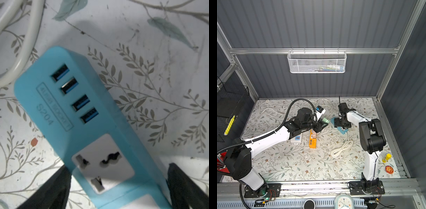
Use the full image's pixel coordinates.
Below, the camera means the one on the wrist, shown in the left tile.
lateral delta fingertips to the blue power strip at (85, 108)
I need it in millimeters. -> Left: 23 mm
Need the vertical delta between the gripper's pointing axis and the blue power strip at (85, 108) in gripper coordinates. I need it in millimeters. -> Up: 51 mm
